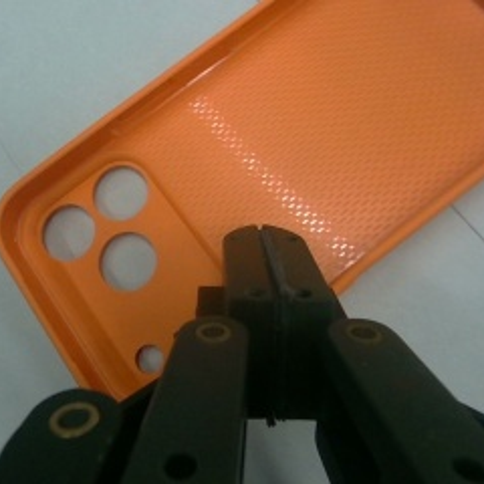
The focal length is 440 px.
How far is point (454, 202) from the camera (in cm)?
11.6
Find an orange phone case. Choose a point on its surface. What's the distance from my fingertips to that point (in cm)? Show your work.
Where the fingertips would meet: pixel (253, 275), depth ≈ 11.2 cm
Orange phone case: pixel (349, 105), depth ≈ 12.3 cm
Forward = object depth − fingertip depth = 12.3 − 11.2 = 1.1 cm
Right of the fingertips ≈ 2.8 cm
Down from the fingertips ≈ -4.7 cm
Straight-line distance = √(forward² + right² + down²) = √(1.1² + 2.8² + (-4.7)²) = 5.6 cm
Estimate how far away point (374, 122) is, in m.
0.121
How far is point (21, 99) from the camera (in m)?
0.143
